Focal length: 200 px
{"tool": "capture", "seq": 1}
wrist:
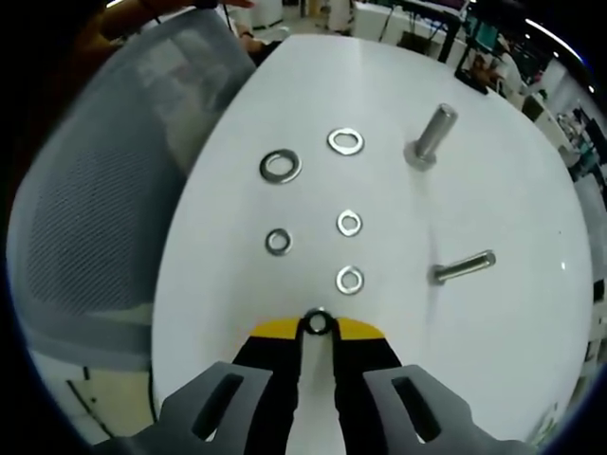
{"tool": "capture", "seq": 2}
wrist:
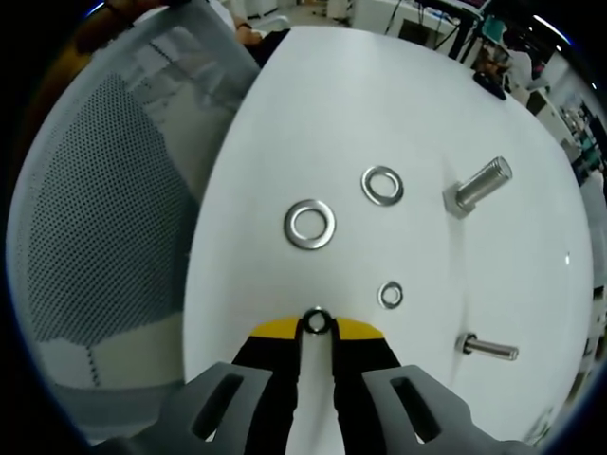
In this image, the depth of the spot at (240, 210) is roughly 14.4 cm.
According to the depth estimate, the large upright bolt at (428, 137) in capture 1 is 13.9 cm from the camera.
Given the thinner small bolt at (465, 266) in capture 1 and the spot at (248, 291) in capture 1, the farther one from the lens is the spot at (248, 291) in capture 1.
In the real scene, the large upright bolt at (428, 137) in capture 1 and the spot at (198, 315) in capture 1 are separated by 23.3 cm, point to point.
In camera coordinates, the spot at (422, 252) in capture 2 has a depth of 13.4 cm.
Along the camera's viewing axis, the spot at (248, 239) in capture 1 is 14.3 cm out.
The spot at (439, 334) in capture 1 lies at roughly 11.5 cm from the camera.
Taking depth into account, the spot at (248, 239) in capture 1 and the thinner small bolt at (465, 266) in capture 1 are 14.9 cm apart.
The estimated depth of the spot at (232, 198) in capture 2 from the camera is 14.7 cm.
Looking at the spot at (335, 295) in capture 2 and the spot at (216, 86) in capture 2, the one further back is the spot at (216, 86) in capture 2.
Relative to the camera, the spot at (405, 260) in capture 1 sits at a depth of 13.7 cm.
